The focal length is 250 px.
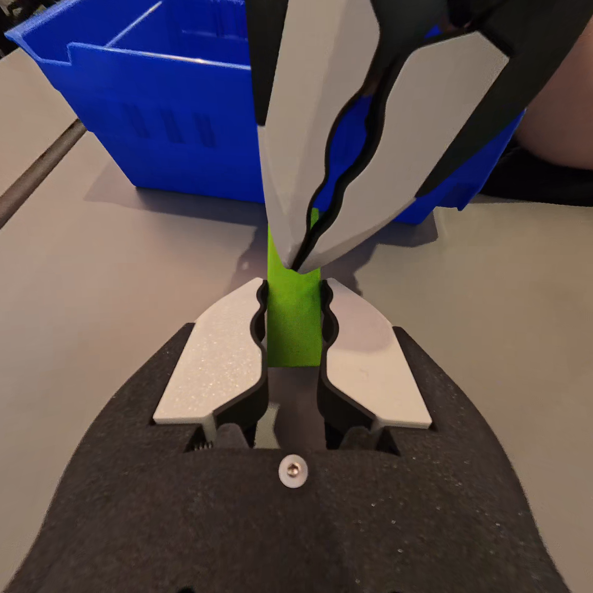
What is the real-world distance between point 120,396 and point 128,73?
17.7 cm

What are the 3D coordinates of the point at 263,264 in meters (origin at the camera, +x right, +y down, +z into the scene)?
(-0.026, -0.025, 0.197)

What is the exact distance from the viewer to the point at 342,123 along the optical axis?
0.499ft

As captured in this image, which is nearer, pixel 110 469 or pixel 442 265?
pixel 110 469

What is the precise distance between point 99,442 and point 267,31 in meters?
0.11

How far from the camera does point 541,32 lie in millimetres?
66

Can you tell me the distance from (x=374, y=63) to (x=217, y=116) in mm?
123

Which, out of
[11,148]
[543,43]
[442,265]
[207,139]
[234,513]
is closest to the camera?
[234,513]

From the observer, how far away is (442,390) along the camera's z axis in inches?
2.78

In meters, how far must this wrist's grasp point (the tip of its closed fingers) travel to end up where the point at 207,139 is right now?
0.12

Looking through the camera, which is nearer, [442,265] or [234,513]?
[234,513]

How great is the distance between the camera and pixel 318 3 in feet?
0.21

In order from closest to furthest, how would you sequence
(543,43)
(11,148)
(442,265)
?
1. (543,43)
2. (442,265)
3. (11,148)

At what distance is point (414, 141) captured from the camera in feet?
0.26

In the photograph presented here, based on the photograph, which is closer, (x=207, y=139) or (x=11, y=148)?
(x=207, y=139)

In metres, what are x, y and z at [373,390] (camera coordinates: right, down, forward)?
(0.022, 0.027, 0.070)

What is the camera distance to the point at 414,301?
189mm

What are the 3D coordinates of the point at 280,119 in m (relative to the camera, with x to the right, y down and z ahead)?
(-0.005, -0.056, 0.079)

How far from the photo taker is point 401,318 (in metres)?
0.18

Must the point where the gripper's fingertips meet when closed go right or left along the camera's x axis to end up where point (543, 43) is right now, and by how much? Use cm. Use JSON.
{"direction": "right", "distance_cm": 6.7}

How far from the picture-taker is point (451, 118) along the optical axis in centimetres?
7.6

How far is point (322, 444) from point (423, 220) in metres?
0.20

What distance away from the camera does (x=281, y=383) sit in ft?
0.51

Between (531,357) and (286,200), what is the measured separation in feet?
0.66

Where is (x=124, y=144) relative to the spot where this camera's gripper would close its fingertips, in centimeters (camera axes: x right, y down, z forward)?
(-12.8, -10.7, 4.2)

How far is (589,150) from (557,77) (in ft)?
0.25

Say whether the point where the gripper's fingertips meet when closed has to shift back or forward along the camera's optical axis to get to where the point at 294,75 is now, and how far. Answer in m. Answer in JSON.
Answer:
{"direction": "back", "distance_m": 0.072}
